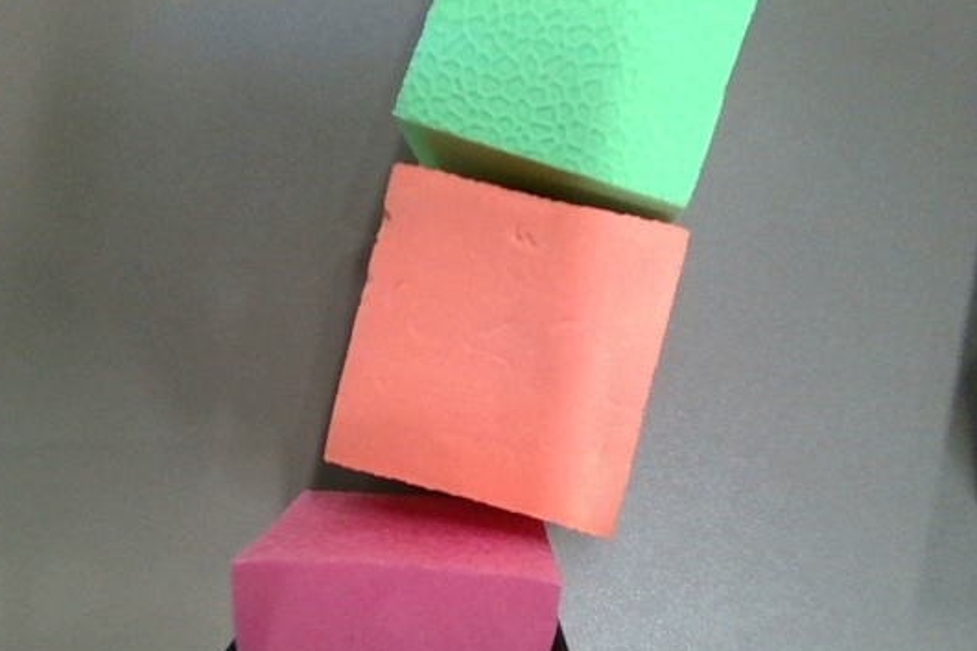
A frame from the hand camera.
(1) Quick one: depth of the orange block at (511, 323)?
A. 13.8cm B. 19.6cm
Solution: A.
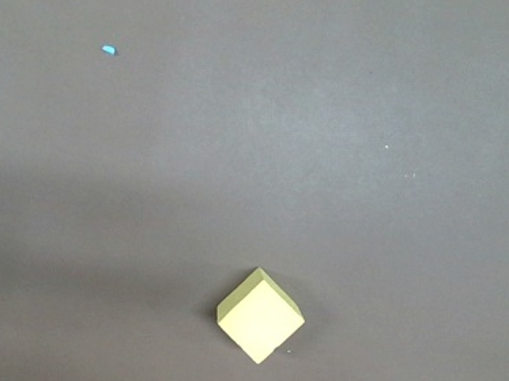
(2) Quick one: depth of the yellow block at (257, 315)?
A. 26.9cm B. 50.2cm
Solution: B.
